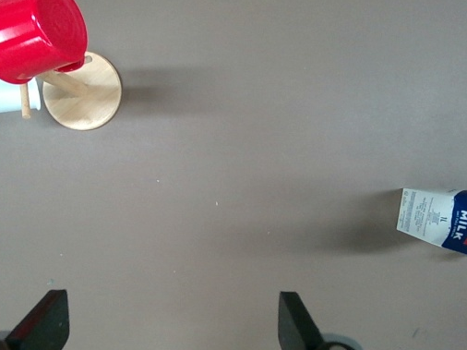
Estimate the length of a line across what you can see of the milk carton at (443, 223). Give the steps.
True span ≈ 7.8 cm
Edge pixels: (442, 246), (445, 190)
Apparent span = sqrt((445 - 442)^2 + (246 - 190)^2) = 56 px
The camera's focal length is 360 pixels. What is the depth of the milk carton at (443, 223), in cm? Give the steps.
Depth = focal length * true span / apparent span = 360 * 7.8 / 56 = 50.1 cm
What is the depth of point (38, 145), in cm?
58.8
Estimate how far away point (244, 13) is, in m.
0.566
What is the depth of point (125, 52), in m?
0.574
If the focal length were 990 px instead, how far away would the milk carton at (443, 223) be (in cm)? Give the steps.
Depth = focal length * true span / apparent span = 990 * 7.8 / 56 = 137.9 cm
